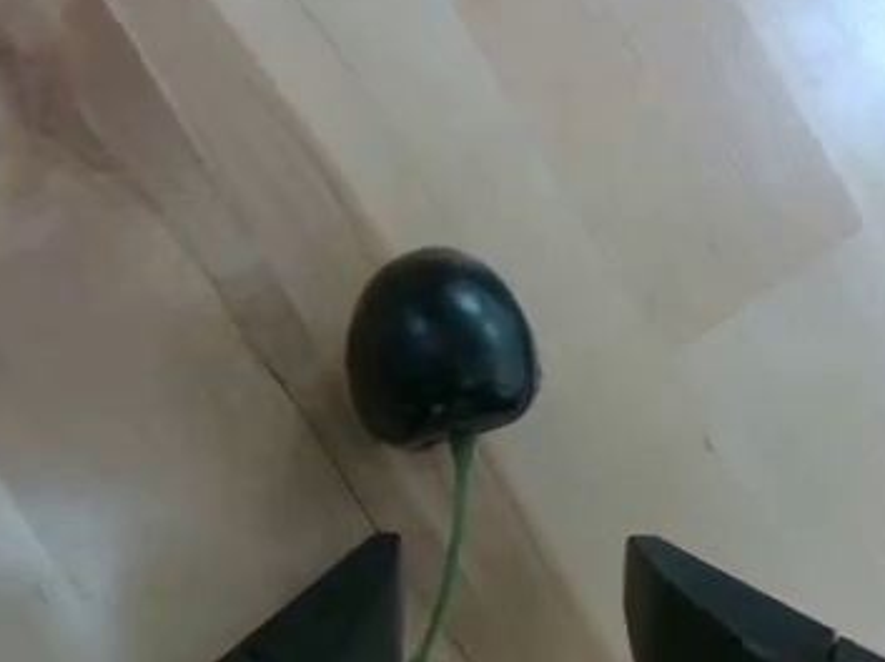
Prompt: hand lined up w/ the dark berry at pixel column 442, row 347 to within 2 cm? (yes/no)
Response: No.

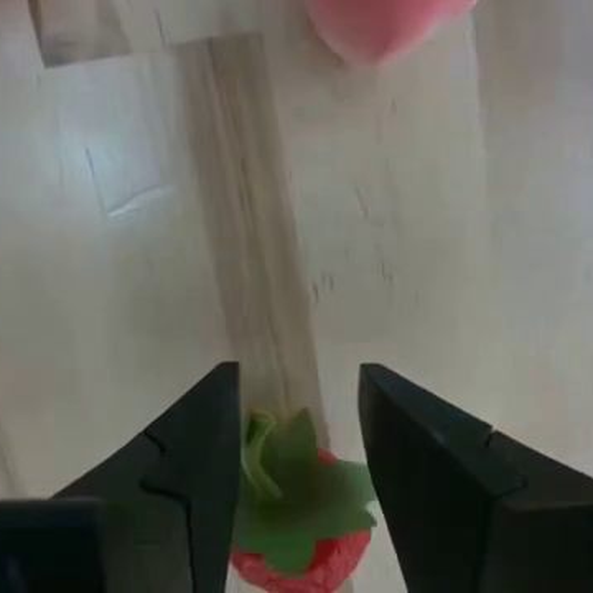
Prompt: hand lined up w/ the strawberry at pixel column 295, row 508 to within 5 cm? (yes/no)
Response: Yes.

